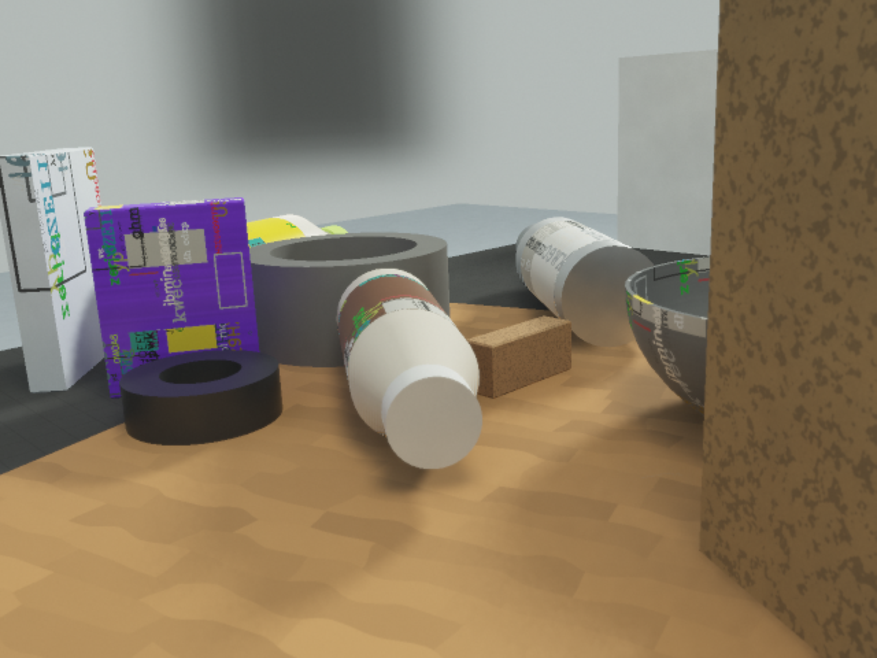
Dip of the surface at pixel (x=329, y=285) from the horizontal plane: 90 degrees
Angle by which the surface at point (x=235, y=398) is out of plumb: 0 degrees
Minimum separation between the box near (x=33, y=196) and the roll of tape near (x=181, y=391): 5.4 centimetres
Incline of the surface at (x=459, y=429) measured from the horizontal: 90 degrees
